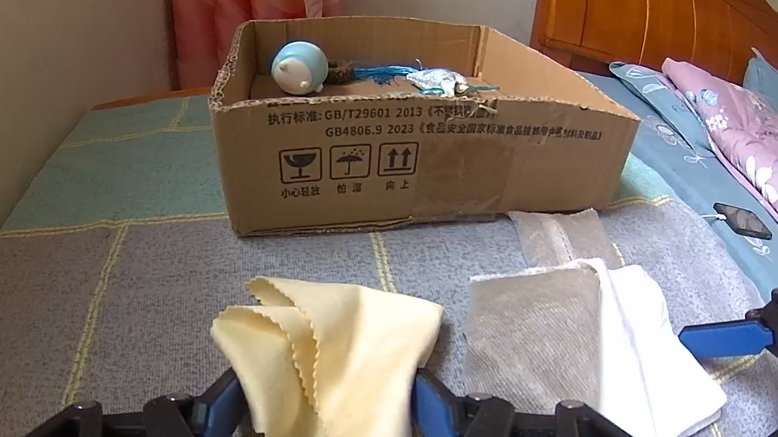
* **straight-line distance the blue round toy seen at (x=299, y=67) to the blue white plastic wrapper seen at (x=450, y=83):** 122 millimetres
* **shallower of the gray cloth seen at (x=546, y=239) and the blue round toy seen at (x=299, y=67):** The gray cloth
